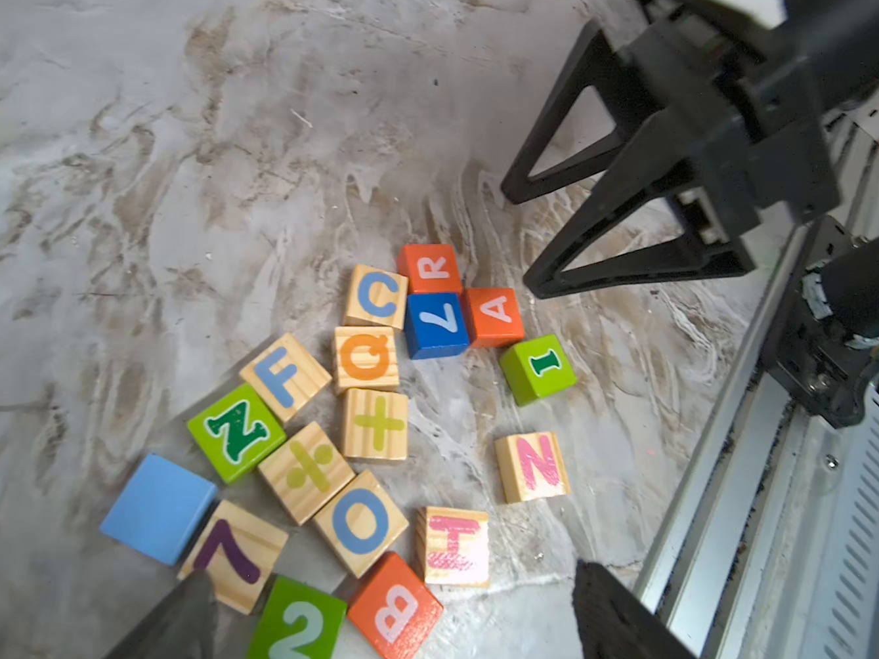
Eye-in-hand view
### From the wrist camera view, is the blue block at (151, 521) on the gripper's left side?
Yep.

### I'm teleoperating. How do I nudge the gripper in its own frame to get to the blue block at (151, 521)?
Left by 0.092 m, down by 0.043 m, forward by 0.056 m.

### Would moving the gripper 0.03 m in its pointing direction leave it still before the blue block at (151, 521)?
Yep.

